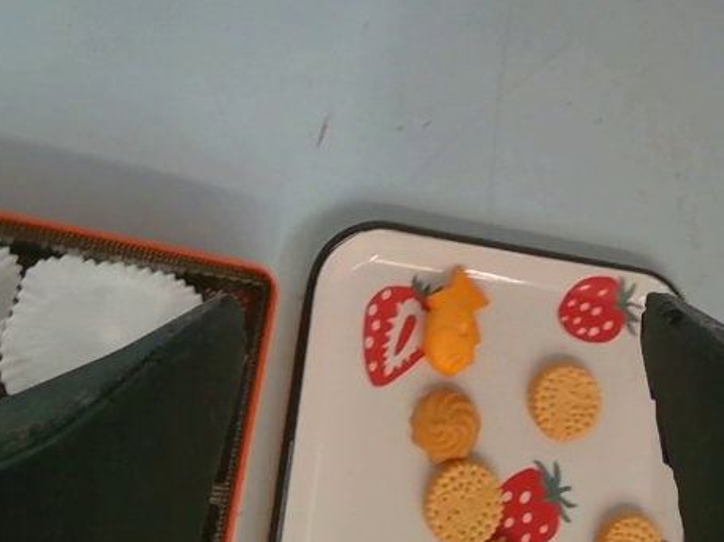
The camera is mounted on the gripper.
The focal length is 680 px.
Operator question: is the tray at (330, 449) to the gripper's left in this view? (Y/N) Y
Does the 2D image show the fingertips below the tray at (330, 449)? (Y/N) N
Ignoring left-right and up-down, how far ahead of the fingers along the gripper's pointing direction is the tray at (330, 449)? 6.3 cm
